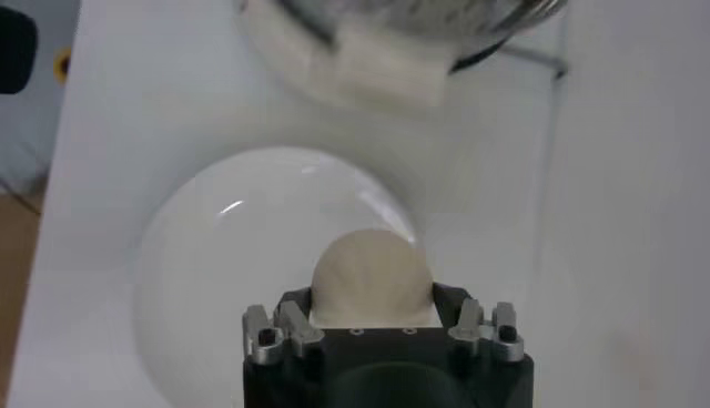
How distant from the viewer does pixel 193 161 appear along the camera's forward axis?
38.8cm

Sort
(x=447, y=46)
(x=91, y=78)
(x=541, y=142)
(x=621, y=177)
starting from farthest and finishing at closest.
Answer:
(x=541, y=142) → (x=621, y=177) → (x=91, y=78) → (x=447, y=46)

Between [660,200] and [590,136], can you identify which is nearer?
[660,200]

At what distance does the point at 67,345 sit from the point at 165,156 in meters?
0.207

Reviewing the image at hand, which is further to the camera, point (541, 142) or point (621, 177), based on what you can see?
point (541, 142)

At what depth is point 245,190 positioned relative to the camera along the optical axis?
1.279ft

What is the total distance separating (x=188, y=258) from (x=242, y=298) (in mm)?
71

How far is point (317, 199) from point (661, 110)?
1.327 ft

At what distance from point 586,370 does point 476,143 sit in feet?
1.012

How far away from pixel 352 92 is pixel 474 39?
0.100m

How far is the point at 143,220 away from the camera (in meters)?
0.373

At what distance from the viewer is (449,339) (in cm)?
15.7

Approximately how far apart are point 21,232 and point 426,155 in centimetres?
106.0

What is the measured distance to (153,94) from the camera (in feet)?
1.235

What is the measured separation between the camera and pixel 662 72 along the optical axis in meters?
0.432

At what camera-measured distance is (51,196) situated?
0.351m

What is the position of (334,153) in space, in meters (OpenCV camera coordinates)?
(-0.027, -0.068, 0.433)

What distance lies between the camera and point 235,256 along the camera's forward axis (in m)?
0.395

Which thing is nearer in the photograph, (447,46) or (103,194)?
(447,46)

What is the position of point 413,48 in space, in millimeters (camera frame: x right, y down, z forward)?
(37, -109, 244)

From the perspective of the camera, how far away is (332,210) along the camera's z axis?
422mm

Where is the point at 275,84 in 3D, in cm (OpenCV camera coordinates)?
(-9.3, -14.3, 41.3)

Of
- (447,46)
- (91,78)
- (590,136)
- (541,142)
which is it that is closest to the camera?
(447,46)
